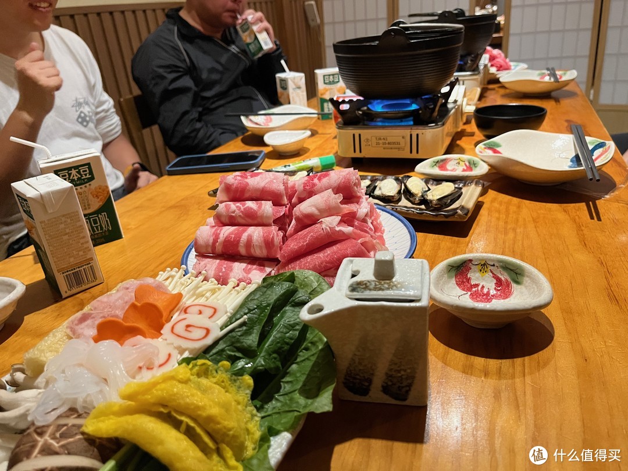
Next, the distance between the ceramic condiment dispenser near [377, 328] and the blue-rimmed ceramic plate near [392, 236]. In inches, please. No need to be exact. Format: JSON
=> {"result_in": 9}
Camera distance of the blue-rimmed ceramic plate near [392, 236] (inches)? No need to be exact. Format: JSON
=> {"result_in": 27}
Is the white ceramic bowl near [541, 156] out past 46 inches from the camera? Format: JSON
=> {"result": false}
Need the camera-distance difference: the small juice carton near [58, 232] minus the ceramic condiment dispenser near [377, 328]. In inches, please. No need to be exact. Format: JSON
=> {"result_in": 7}
